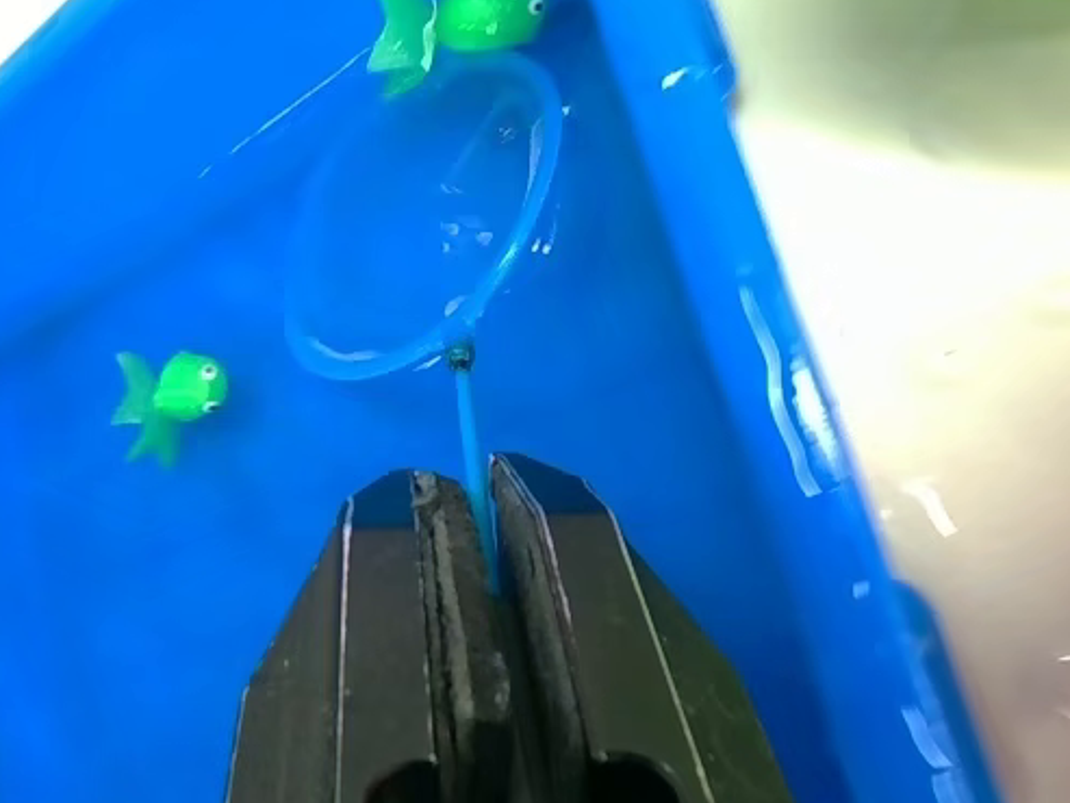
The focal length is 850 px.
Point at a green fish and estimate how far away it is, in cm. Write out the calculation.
Pixel: (493, 7)
Edge pixels: (383, 31), (537, 31)
Span in the image = 537 − 383 = 154 px
Actual span ≈ 2.8 cm
Distance from the camera = focal length × actual span ÷ span in the image = 850 × 2.8 ÷ 154 = 15.5 cm
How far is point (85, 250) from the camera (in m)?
0.219
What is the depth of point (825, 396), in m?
0.089
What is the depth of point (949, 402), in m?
0.131
